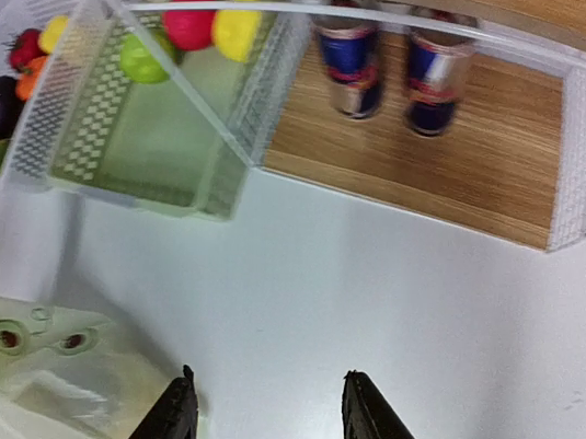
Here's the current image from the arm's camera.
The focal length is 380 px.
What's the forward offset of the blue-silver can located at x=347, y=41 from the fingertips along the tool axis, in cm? Still 20.9 centimeters.
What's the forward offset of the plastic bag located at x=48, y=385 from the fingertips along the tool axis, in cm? Still 10.5 centimeters.
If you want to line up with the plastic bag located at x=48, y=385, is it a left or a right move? Confirmed: left.
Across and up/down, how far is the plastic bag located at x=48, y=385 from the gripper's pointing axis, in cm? Move 19.0 centimeters left and 17.0 centimeters down.
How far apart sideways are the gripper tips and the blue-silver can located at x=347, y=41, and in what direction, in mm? Best guess: 58 millimeters right.
